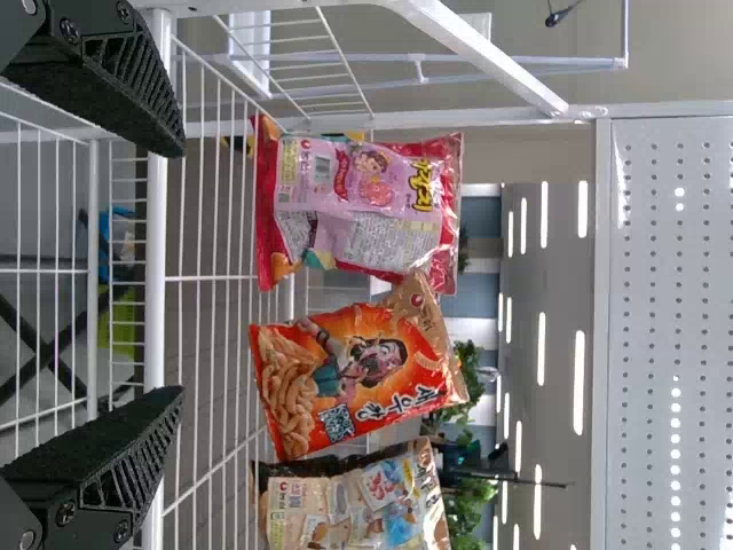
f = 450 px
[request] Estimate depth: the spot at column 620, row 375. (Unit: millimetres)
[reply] Roughly 471 millimetres
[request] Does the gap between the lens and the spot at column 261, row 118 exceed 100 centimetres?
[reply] Nope
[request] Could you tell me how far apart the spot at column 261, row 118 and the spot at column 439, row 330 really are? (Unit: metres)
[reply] Roughly 0.278 metres
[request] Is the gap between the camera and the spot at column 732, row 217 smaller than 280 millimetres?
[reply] Nope
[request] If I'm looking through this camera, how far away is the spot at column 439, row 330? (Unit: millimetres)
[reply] Roughly 460 millimetres
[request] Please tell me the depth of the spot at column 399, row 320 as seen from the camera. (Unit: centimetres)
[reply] Roughly 44.8 centimetres
